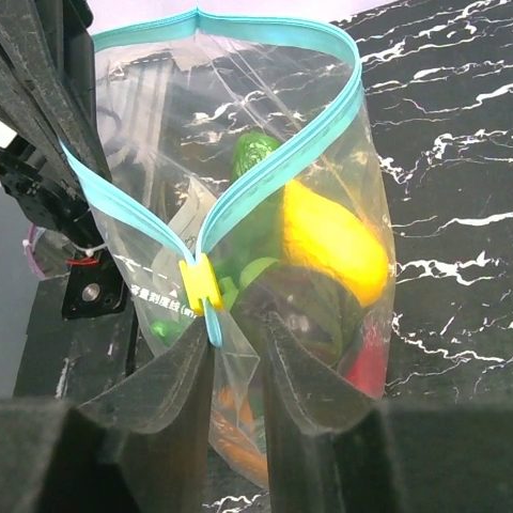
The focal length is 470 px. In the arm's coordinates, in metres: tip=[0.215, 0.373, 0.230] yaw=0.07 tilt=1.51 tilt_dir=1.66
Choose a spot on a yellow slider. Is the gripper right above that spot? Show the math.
Yellow slider: at (199, 286)
Where the gripper would land: (236, 320)
Gap right in the image ≈ -0.002 m
Gap up in the image ≈ -0.002 m
Image right, in the arm's axes = (cos(yaw), sin(yaw)) = (cos(0.07), sin(0.07)) = (0.998, 0.070)
Image up, in the arm's axes = (-sin(yaw), cos(yaw)) = (-0.070, 0.998)
Move = gap right × image right + gap up × image up = -0.002 × (0.998, 0.070) + (-0.002) × (-0.070, 0.998) = (-0.002, -0.002) m
Goal = tip + move = (0.215, 0.373) + (-0.002, -0.002) = (0.213, 0.371) m
Length of the move = √((-0.002)² + (-0.002)²) = 0.003 m
Lined up (within 0.02 m)? 0.003 < 0.02, so yes
